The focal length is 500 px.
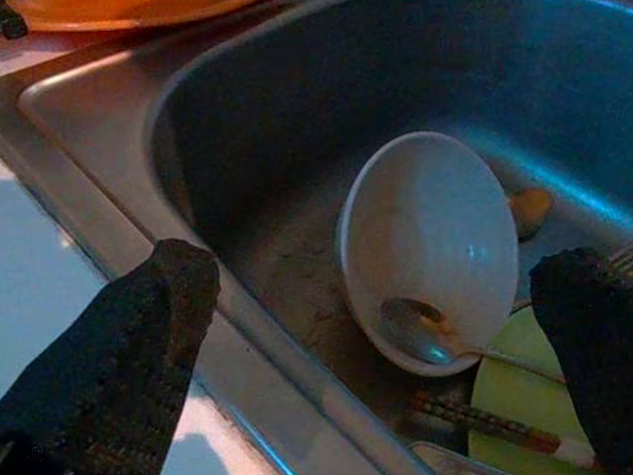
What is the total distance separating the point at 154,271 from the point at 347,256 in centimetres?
21.5

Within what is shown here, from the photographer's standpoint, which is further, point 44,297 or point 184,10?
point 184,10

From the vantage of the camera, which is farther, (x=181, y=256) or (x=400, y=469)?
(x=400, y=469)

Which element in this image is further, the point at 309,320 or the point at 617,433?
the point at 309,320

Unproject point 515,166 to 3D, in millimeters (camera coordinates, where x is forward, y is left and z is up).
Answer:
(447, -187, 66)

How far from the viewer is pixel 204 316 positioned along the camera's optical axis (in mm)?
97

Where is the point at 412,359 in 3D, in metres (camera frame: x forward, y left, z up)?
(0.322, -0.063, -0.080)

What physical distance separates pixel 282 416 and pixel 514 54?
37.3 centimetres

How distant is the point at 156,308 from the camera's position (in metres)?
0.079

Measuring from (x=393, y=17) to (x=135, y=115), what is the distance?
22.5 centimetres

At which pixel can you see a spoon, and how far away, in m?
(416,316), 0.348 m

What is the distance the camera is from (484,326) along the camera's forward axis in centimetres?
35.3

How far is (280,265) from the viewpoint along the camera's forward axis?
393 mm

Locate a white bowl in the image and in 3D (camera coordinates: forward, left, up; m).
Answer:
(434, 238), at (0.356, -0.087, 0.000)

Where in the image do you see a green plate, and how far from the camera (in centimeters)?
[531, 411], 31.6 centimeters

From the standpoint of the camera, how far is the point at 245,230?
1.250 ft

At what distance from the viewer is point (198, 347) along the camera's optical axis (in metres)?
0.096

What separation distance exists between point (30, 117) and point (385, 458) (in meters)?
0.222

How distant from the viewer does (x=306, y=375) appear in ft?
0.511

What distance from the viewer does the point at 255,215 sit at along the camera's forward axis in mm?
384
